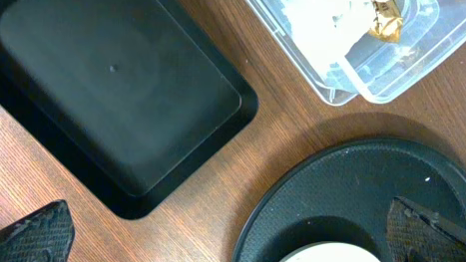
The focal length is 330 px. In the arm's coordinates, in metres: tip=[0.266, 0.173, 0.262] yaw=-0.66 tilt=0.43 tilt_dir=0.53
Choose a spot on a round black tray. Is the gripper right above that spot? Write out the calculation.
Round black tray: at (325, 204)
Spot straight below the gripper: (189, 119)
Offset right in the picture ≈ 0.166 m
Offset up in the picture ≈ -0.108 m
Picture right, in the arm's axes = (cos(yaw), sin(yaw)) = (cos(-0.66), sin(-0.66)) = (0.790, -0.613)
Picture up, in the arm's axes = (-sin(yaw), cos(yaw)) = (0.613, 0.790)
Move = offset right × picture right + offset up × picture up = 0.166 × (0.790, -0.613) + (-0.108) × (0.613, 0.790) = (0.065, -0.187) m
Target = tip + move = (0.266, 0.173) + (0.065, -0.187) = (0.331, -0.014) m
Length of the move = √(0.065² + (-0.187)²) = 0.198 m
Lined up (within 0.02 m)? 0.198 ≥ 0.02, so no
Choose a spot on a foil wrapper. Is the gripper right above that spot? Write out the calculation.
Foil wrapper: at (385, 30)
Spot straight below the gripper: (189, 119)
Offset right in the picture ≈ 0.219 m
Offset up in the picture ≈ 0.103 m
Picture right, in the arm's axes = (cos(yaw), sin(yaw)) = (cos(-0.66), sin(-0.66)) = (0.790, -0.613)
Picture up, in the arm's axes = (-sin(yaw), cos(yaw)) = (0.613, 0.790)
Move = offset right × picture right + offset up × picture up = 0.219 × (0.790, -0.613) + 0.103 × (0.613, 0.790) = (0.236, -0.053) m
Target = tip + move = (0.266, 0.173) + (0.236, -0.053) = (0.502, 0.120) m
Length of the move = √(0.236² + (-0.053)²) = 0.242 m
Lined up (within 0.02 m)? 0.242 ≥ 0.02, so no
